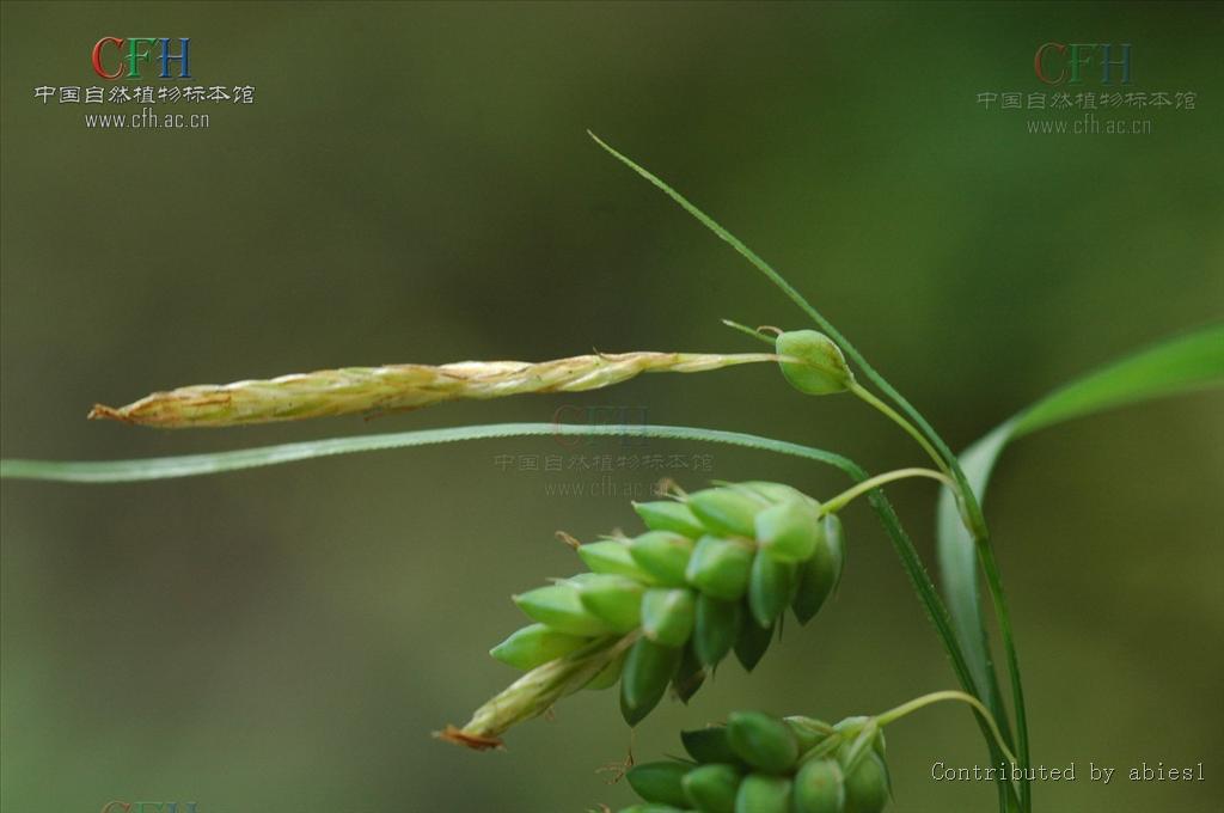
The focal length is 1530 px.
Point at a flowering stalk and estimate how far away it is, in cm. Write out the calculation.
Pixel: (398, 386)
Edges: (90, 415), (775, 356)
Size in the image = sqrt((775 - 90)^2 + (415 - 356)^2) = 688 px
Actual size ≈ 3.2 cm
Distance from the camera = focal length * actual size / size in the image = 1530 * 3.2 / 688 = 7.1 cm
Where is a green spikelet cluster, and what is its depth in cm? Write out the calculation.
Pixel: (679, 593)
Edges: (463, 728), (837, 519)
Size in the image = sqrt((837 - 463)^2 + (728 - 519)^2) = 428 px
Actual size ≈ 1.9 cm
Distance from the camera = focal length * actual size / size in the image = 1530 * 1.9 / 428 = 6.8 cm
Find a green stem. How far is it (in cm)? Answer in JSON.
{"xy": [949, 697], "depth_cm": 7.0}
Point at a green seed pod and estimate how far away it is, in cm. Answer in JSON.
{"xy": [820, 570], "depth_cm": 6.8}
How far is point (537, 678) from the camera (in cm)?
6.8
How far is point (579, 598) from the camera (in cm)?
6.7
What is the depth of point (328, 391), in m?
0.07
